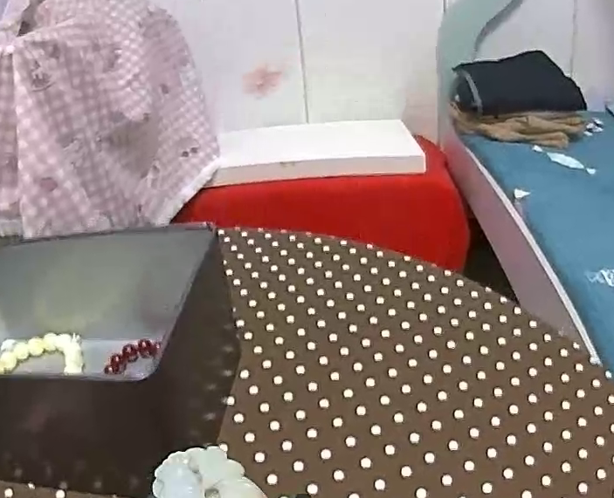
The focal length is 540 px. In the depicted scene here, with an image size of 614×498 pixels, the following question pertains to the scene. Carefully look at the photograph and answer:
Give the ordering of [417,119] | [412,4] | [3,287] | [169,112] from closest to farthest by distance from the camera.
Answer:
[3,287] < [169,112] < [412,4] < [417,119]

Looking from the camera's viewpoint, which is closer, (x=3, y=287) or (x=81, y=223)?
(x=3, y=287)

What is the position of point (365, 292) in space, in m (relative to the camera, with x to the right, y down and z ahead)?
(0.032, 0.023, 0.295)

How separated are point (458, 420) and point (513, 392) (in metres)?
0.03

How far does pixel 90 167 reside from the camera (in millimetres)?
869

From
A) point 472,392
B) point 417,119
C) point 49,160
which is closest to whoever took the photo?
point 472,392

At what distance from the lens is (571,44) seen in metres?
1.41

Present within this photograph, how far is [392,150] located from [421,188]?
0.12 metres

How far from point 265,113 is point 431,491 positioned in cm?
146.2

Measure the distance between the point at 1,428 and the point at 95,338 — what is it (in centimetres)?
9.9

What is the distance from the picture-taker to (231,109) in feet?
5.04

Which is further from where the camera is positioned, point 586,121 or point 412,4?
point 412,4

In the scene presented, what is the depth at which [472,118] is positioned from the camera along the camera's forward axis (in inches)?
52.04

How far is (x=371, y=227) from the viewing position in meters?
1.34

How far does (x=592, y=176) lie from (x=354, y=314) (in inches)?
42.38

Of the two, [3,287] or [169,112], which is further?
[169,112]

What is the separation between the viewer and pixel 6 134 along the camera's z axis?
74.7cm

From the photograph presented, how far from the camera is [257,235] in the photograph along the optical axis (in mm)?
355

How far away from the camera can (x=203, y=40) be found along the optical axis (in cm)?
142.9

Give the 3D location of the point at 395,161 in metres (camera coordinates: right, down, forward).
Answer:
(0.216, -0.218, 1.306)

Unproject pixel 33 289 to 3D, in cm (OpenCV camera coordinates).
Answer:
(-13.9, 1.6, 25.3)

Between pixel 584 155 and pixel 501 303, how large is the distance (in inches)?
45.13

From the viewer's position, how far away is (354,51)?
1.47 meters
